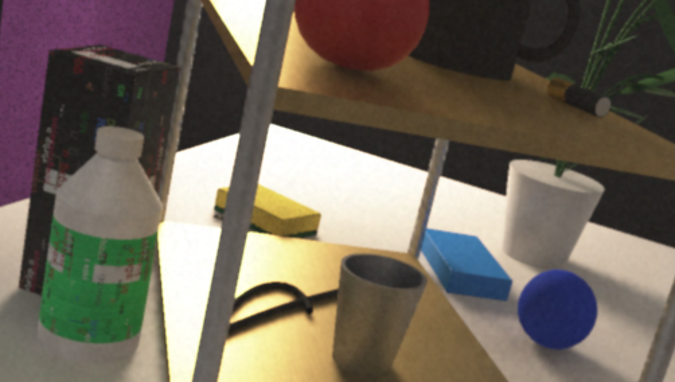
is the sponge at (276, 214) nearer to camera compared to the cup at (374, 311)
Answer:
no
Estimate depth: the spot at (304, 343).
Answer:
roughly 27.8 in
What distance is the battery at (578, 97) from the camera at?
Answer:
roughly 23.4 in
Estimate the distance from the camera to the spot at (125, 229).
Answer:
roughly 24.1 in
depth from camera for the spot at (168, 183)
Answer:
roughly 34.6 in
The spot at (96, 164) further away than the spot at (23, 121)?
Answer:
no
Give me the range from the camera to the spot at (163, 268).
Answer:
roughly 31.0 in
